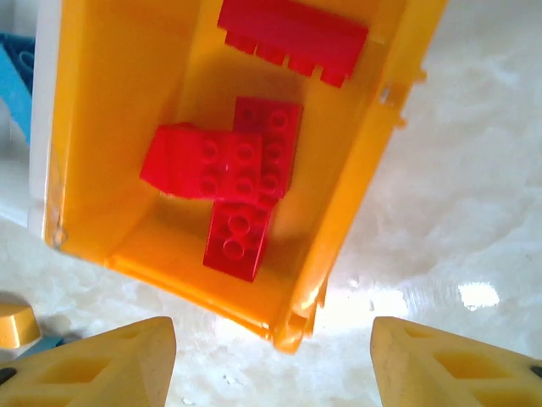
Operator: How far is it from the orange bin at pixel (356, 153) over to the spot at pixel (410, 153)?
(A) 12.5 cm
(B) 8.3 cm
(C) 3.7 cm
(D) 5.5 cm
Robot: (B)
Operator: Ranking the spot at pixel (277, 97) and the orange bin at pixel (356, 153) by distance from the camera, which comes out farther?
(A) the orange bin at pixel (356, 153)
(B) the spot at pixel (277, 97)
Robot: (B)
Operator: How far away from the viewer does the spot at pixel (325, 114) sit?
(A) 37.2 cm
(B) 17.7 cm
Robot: (B)
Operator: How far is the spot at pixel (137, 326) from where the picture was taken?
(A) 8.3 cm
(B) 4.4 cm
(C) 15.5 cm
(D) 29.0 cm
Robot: (A)
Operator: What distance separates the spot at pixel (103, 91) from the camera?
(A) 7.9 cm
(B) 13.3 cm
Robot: (B)
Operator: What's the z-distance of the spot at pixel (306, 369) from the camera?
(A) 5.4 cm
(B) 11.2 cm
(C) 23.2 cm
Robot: (C)
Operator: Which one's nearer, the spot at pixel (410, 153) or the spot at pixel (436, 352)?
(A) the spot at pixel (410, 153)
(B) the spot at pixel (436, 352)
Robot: (B)
